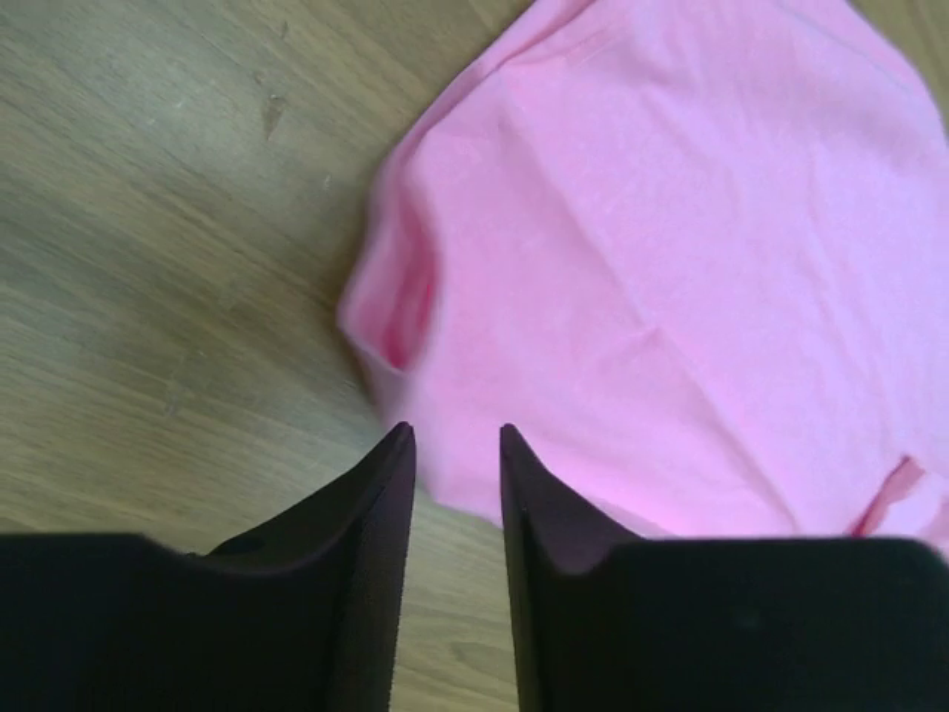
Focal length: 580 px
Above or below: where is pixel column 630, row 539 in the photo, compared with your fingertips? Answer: below
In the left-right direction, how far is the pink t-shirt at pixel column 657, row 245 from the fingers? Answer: 8.8 cm right
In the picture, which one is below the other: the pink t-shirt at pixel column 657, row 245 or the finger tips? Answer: the finger tips
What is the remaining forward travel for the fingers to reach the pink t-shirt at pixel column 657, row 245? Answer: 12.8 cm
